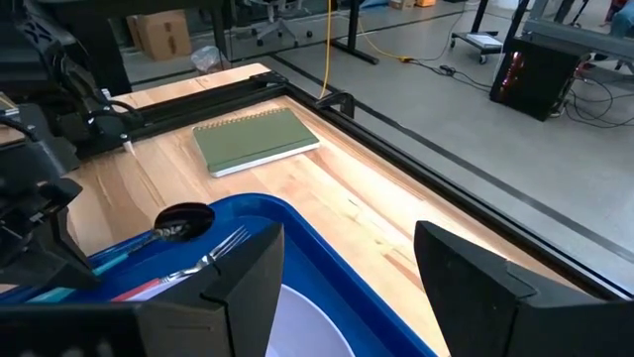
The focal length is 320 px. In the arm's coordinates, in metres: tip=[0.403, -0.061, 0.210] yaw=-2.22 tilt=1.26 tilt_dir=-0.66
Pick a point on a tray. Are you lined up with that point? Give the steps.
Tray: pixel (320, 276)
Where the gripper would land if lowered vertically: below the picture
Error right in the picture ≈ -0.010 m
Error up in the picture ≈ 0.132 m
Picture right, in the arm's axes = (cos(yaw), sin(yaw)) = (cos(-2.22), sin(-2.22)) = (-0.605, -0.797)
Picture up, in the arm's axes = (-sin(yaw), cos(yaw)) = (0.797, -0.605)
Move = error right × picture right + error up × picture up = -0.010 × (-0.605, -0.797) + 0.132 × (0.797, -0.605) = (0.111, -0.072) m
New position = tip + move = (0.403, -0.061) + (0.111, -0.072) = (0.514, -0.133) m
Length of the move = √(0.111² + (-0.072)²) = 0.132 m
Lined up (within 0.02 m)? 0.132 ≥ 0.02, so no
